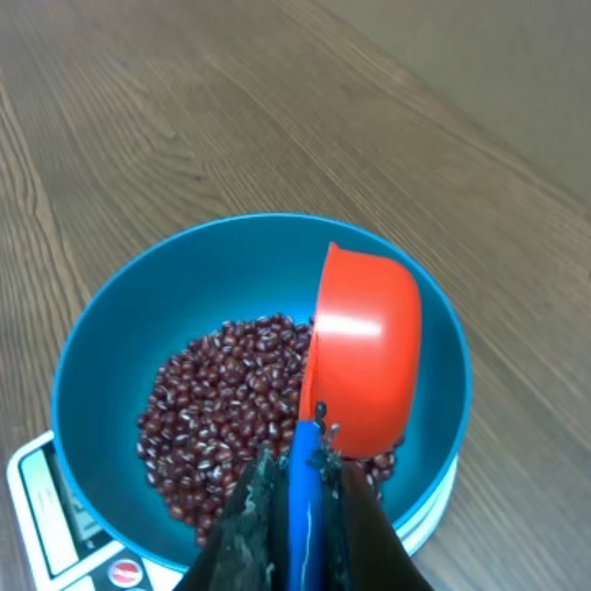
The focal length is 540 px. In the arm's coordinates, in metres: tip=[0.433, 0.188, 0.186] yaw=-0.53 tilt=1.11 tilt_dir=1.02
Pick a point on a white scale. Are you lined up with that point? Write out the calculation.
White scale: at (82, 560)
Going straight down, the gripper lands at: (319, 488)
Offset right in the picture: about -0.104 m
Offset up in the picture: about 0.025 m, after correcting for the viewing angle (in raw pixels, the point is below the landing spot)
Picture right, in the arm's axes = (cos(yaw), sin(yaw)) = (cos(-0.53), sin(-0.53)) = (0.863, -0.506)
Picture up, in the arm's axes = (-sin(yaw), cos(yaw)) = (0.506, 0.863)
Move = offset right * picture right + offset up * picture up = -0.104 * (0.863, -0.506) + 0.025 * (0.506, 0.863) = (-0.077, 0.074) m
New position = tip + move = (0.433, 0.188) + (-0.077, 0.074) = (0.356, 0.262) m
Distance to move = sqrt((-0.077)^2 + 0.074^2) = 0.107 m
Lined up (within 0.02 m)? 0.107 >= 0.02, so no
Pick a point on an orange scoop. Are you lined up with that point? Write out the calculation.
Orange scoop: at (363, 358)
Going straight down, the gripper lands at: (319, 488)
Offset right in the picture: about 0.012 m
Offset up in the picture: about 0.041 m
Picture right, in the arm's axes = (cos(yaw), sin(yaw)) = (cos(-0.53), sin(-0.53)) = (0.863, -0.506)
Picture up, in the arm's axes = (-sin(yaw), cos(yaw)) = (0.506, 0.863)
Move = offset right * picture right + offset up * picture up = 0.012 * (0.863, -0.506) + 0.041 * (0.506, 0.863) = (0.031, 0.029) m
New position = tip + move = (0.433, 0.188) + (0.031, 0.029) = (0.464, 0.217) m
Distance to move = sqrt(0.031^2 + 0.029^2) = 0.042 m
Lined up (within 0.02 m)? 0.042 >= 0.02, so no
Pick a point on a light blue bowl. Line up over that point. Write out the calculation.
Light blue bowl: at (235, 270)
Going straight down, the gripper lands at: (319, 488)
Offset right in the picture: about -0.042 m
Offset up in the picture: about 0.156 m
Picture right, in the arm's axes = (cos(yaw), sin(yaw)) = (cos(-0.53), sin(-0.53)) = (0.863, -0.506)
Picture up, in the arm's axes = (-sin(yaw), cos(yaw)) = (0.506, 0.863)
Move = offset right * picture right + offset up * picture up = -0.042 * (0.863, -0.506) + 0.156 * (0.506, 0.863) = (0.043, 0.156) m
New position = tip + move = (0.433, 0.188) + (0.043, 0.156) = (0.476, 0.344) m
Distance to move = sqrt(0.043^2 + 0.156^2) = 0.162 m
Already lined up (within 0.02 m)? 0.162 >= 0.02, so no
